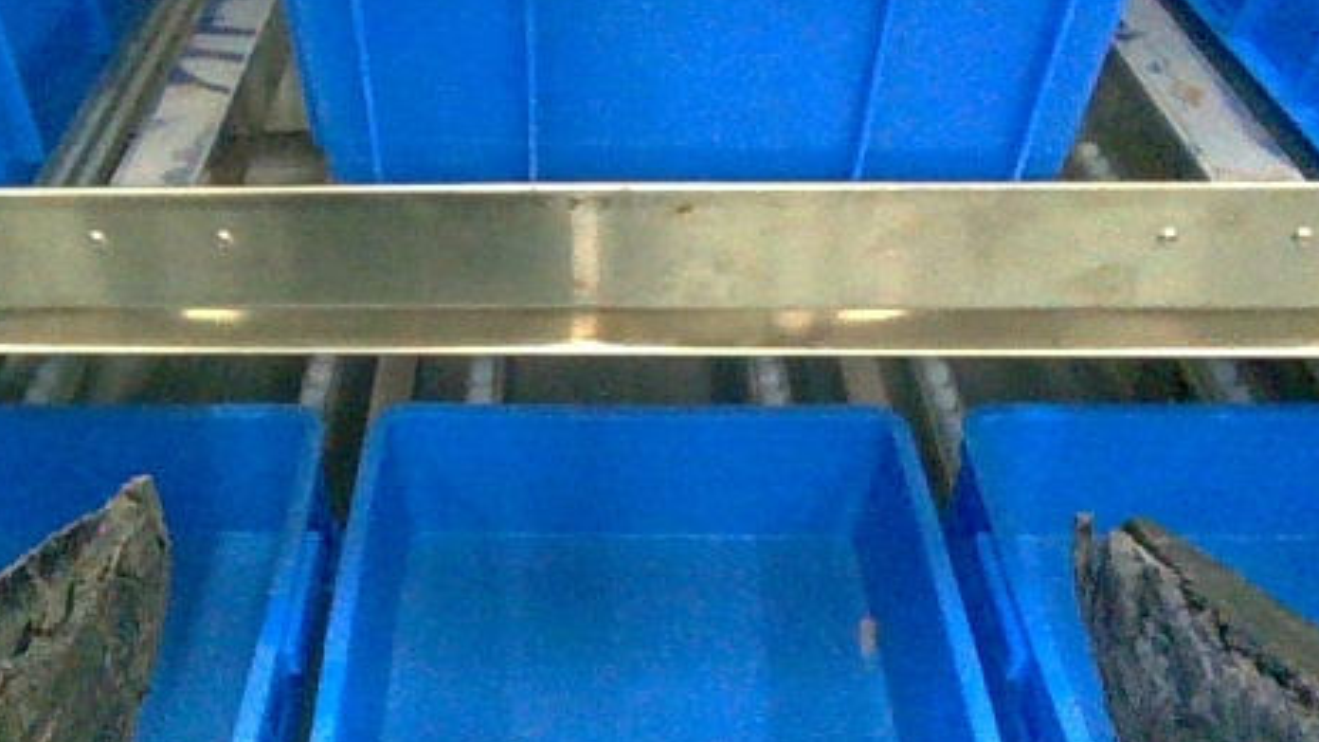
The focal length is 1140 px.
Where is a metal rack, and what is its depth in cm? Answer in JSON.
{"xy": [1252, 260], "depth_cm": 43.4}
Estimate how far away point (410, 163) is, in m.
0.481
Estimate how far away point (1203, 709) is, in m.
0.083
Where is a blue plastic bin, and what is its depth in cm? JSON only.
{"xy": [652, 649], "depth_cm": 86.1}
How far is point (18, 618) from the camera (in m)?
0.080
